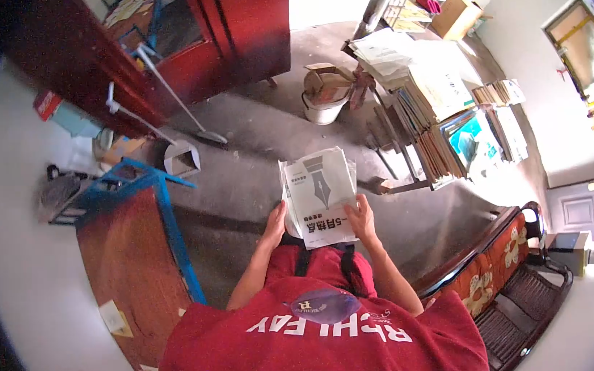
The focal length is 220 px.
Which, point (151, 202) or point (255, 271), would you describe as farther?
point (151, 202)

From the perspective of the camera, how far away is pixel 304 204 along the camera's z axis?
0.65 m

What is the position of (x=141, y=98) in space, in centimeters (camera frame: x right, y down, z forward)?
(-88.7, -49.0, 95.6)

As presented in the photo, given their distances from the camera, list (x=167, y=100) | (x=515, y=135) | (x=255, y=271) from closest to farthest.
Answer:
(x=255, y=271), (x=515, y=135), (x=167, y=100)

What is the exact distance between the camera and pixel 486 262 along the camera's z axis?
3.017ft

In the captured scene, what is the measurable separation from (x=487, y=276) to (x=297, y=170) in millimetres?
1319

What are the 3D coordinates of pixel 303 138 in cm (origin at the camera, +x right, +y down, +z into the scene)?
(4.5, -32.6, 152.6)

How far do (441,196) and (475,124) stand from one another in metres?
0.88

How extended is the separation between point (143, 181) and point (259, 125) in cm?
84.2

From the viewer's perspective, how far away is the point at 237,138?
1.43m

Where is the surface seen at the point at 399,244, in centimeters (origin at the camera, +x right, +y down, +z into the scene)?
(68.4, 39.7, 133.7)

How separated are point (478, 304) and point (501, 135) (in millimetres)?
1016

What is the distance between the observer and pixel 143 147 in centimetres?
133.8

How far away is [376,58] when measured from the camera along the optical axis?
81.9 centimetres

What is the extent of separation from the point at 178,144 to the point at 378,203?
1.39 meters

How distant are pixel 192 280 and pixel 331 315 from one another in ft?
3.02

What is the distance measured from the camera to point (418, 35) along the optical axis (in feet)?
4.86

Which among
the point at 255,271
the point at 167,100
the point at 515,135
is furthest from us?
the point at 167,100

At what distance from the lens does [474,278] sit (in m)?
0.90

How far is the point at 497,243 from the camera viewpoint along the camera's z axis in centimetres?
98.1

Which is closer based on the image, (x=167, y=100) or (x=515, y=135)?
(x=515, y=135)

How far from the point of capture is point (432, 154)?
2.574ft
